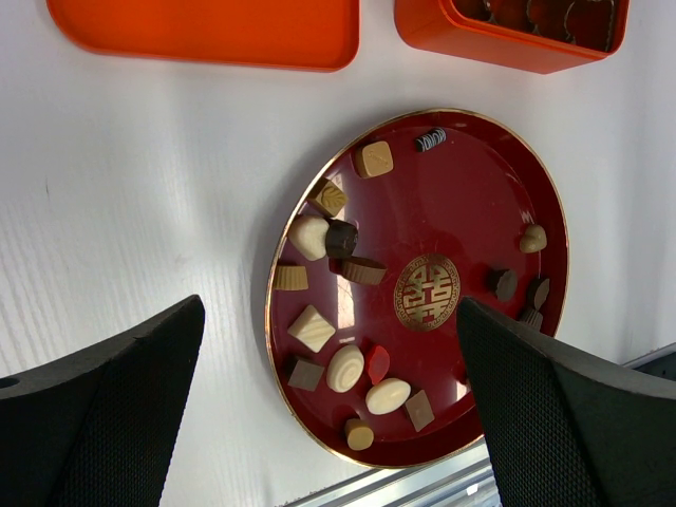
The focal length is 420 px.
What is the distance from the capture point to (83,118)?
238 mm

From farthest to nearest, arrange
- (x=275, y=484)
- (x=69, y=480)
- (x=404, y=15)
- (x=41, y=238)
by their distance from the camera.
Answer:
(x=275, y=484)
(x=404, y=15)
(x=41, y=238)
(x=69, y=480)

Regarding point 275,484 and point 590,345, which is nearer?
point 275,484

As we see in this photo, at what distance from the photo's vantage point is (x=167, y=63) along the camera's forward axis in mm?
252

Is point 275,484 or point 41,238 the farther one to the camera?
point 275,484

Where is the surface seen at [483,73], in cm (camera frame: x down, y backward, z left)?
(-15.6, -35.3, -12.4)

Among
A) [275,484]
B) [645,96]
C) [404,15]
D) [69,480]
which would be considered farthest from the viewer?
[645,96]

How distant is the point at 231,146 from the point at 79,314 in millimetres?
142

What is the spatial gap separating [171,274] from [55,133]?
0.104 metres

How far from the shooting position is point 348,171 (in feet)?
1.013

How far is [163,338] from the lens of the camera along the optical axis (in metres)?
0.114

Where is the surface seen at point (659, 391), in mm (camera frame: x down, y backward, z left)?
(22, -66, -52)

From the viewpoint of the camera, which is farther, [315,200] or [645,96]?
[645,96]

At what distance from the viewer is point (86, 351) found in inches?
3.79

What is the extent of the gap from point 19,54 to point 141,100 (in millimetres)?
61

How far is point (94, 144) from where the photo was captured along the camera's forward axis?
0.243 metres

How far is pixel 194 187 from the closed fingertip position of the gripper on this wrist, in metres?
0.164

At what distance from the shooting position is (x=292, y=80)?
286mm

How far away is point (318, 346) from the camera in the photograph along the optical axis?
12.22 inches

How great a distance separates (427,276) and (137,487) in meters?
0.290

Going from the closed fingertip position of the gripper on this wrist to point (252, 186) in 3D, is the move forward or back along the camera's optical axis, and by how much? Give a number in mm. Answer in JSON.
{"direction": "forward", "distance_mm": 137}

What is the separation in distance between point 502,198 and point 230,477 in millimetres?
330

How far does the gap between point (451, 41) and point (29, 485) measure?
1.093 feet

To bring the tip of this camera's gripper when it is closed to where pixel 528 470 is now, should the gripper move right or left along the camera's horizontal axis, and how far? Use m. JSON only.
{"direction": "right", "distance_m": 0.048}

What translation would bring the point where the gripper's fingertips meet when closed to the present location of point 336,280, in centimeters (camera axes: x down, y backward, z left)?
(0.1, -17.1, -0.1)

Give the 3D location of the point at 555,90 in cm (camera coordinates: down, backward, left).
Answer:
(-15.8, -39.1, -20.6)

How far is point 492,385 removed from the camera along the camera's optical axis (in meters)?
0.117
